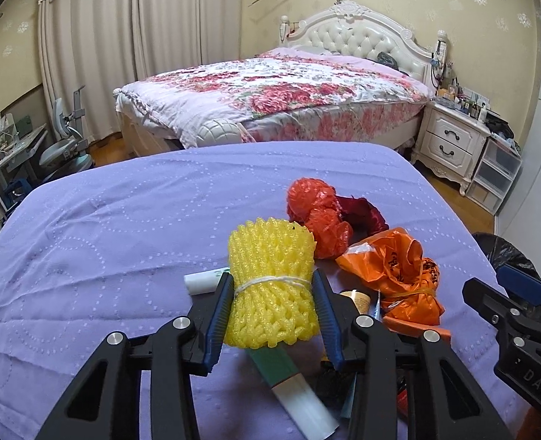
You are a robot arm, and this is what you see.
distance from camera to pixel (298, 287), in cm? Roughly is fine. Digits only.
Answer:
10
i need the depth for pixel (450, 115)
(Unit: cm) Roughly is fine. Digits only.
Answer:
111
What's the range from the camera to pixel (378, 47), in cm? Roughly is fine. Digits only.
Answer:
147
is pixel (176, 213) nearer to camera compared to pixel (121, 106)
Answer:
yes
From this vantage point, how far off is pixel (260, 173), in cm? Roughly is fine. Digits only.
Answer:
28
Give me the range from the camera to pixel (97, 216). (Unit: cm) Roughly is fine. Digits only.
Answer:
23
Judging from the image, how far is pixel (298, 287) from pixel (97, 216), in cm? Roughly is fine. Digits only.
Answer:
26
